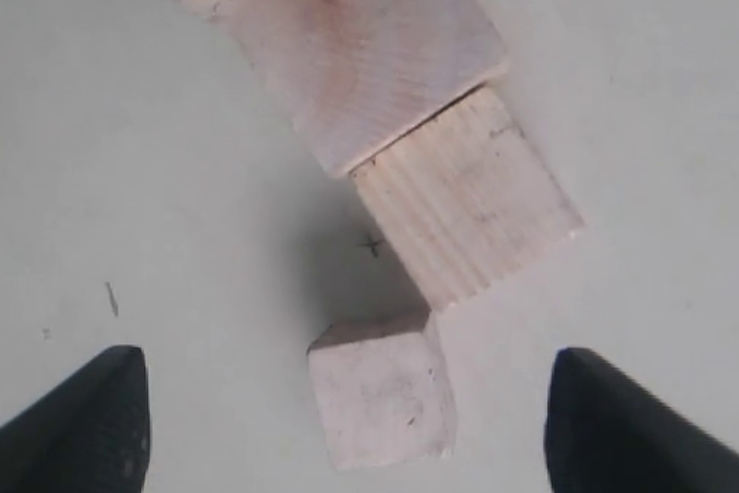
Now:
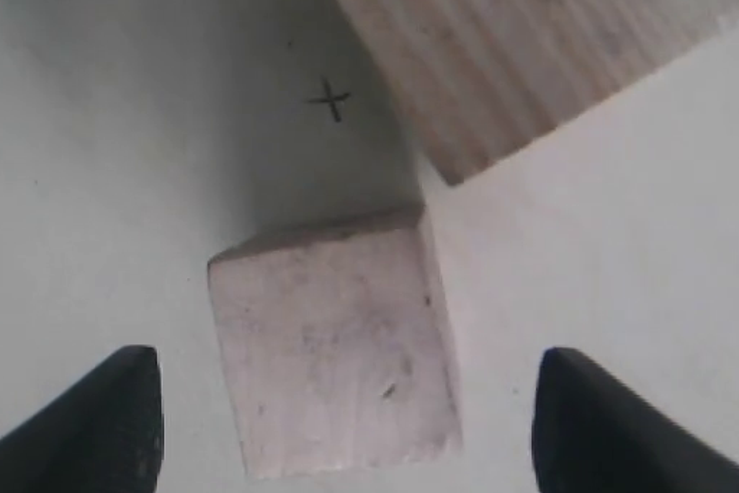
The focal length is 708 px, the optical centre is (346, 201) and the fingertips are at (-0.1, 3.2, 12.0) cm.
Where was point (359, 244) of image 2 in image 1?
[390, 341]
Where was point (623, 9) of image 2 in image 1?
[521, 228]
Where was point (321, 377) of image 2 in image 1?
[372, 414]
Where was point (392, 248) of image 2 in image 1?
[409, 343]
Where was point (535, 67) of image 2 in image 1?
[478, 255]
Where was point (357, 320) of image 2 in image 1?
[391, 383]
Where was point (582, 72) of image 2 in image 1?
[502, 258]
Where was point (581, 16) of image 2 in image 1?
[500, 231]
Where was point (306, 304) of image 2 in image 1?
[362, 374]
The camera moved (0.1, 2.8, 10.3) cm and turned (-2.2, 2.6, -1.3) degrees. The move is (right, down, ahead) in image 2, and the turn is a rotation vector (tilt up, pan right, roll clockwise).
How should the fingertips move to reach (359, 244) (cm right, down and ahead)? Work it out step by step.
In image 1: (390, 341)
Lens distortion: small
Without the rotation = (390, 341) rotated by (2.2, -2.6, 1.3) degrees = (355, 313)
Disparity in y = 313 - 244 = 69 px
Pixels from centre = 313 - 201 = 112 px
Depth = (focal length * move down - pixels from centre * move ahead) / disparity = (708 * 2.8 - 112 * 10.3) / 69 = (1982.4 - 1153.6) / 69 = 828.8 / 69 = 12.0 cm
Right of the camera = (x - centre x) * depth / focal length = (359 - 346) * 12.0 / 708 = 0.2 cm
Down from the camera = (y - centre y) * depth / focal length = (244 - 201) * 12.0 / 708 = 0.7 cm
From the fingertips = (right, down, depth) - fingertips = (0.2, 0.7, 12.0) - (-0.1, 3.2, 12.0) = (0.3, -2.5, 0.0) cm
Would the fingertips close on that exact spot? no
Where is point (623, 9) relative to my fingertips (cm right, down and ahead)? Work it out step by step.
In image 1: (521, 228)
Lens distortion: small
Without the rotation = (521, 228) rotated by (2.2, -2.6, 1.3) degrees = (487, 204)
Disparity in y = 204 - 9 = 195 px
Pixels from centre = 204 - 201 = 3 px
Depth = (focal length * move down - pixels from centre * move ahead) / disparity = (708 * 2.8 - 3 * 10.3) / 195 = (1982.4 - 30.9) / 195 = 1951.5 / 195 = 10.0 cm
Right of the camera = (x - centre x) * depth / focal length = (623 - 346) * 10.0 / 708 = 3.9 cm
Down from the camera = (y - centre y) * depth / focal length = (9 - 201) * 10.0 / 708 = -2.7 cm
From the fingertips = (right, down, depth) - fingertips = (3.9, -2.7, 10.0) - (-0.1, 3.2, 12.0) = (4.0, -5.9, -2.0) cm
Would the fingertips close on that exact spot? no
